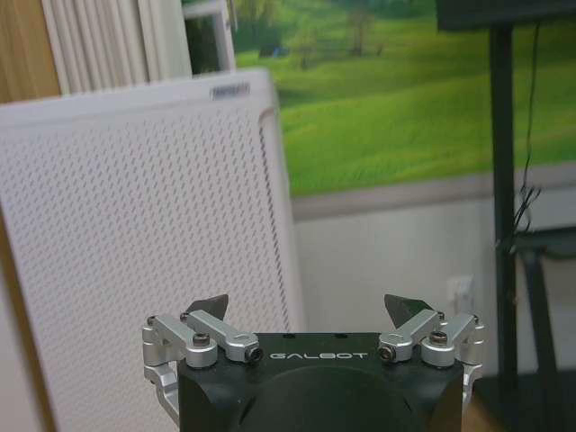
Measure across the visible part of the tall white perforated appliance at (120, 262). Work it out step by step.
Real span ~ 54.9 cm
Endpoints: (19, 277), (292, 238)
Span in the image = sqrt((292 - 19)**2 + (277 - 238)**2) = 276 px
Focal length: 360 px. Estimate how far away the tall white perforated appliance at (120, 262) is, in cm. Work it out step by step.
Depth = focal length * real span / span in the image = 360 * 54.9 / 276 = 71.6 cm
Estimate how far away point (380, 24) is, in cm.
105.9
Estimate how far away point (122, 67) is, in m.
0.972
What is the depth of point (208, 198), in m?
0.649
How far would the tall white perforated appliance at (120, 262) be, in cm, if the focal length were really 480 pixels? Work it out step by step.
Depth = focal length * real span / span in the image = 480 * 54.9 / 276 = 95.5 cm
